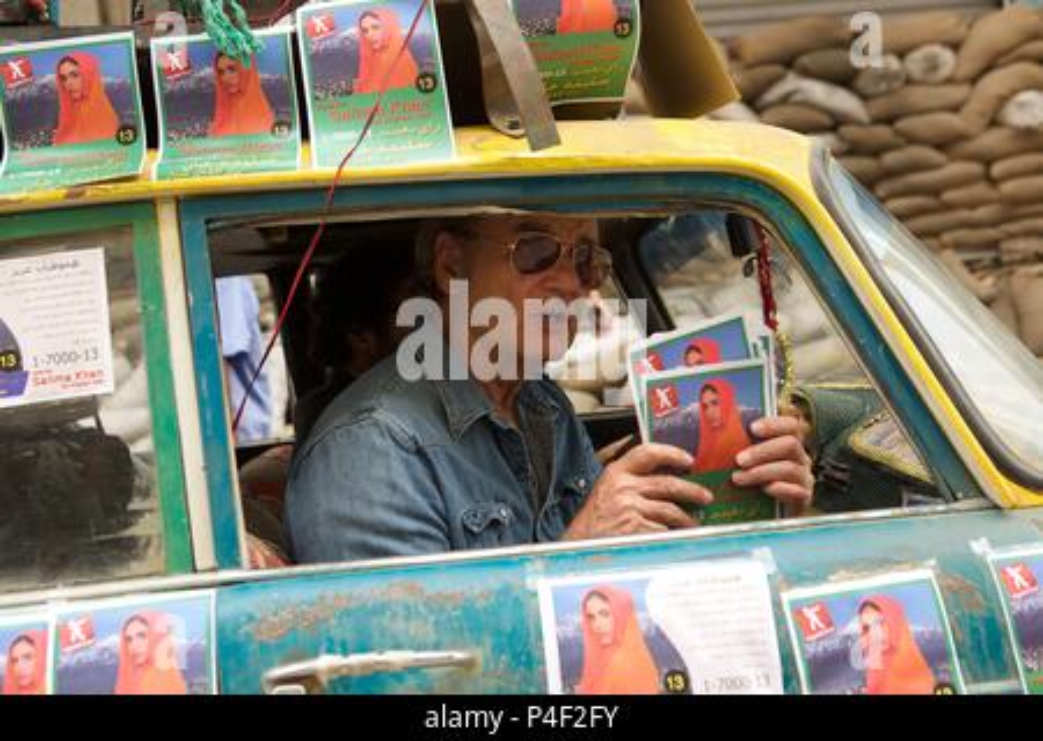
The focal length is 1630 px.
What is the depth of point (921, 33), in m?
6.828
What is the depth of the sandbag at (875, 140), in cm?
685.5
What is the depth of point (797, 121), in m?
6.812
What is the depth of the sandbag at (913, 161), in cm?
685.5
